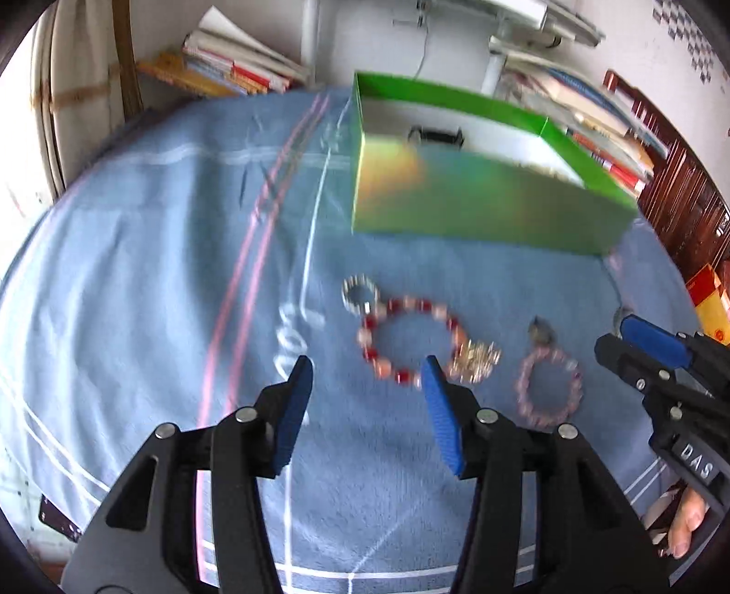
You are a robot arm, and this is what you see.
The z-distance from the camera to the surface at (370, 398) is 5.3 inches.
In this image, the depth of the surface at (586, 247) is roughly 8.3 inches.
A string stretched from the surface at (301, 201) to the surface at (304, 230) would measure 1.3 inches.
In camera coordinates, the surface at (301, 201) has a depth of 8.3 inches.
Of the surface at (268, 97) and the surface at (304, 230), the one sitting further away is the surface at (268, 97).
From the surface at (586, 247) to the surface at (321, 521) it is 12.0 inches.
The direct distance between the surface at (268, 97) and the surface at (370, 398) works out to 17.4 inches.
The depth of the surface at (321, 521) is 3.8 inches.
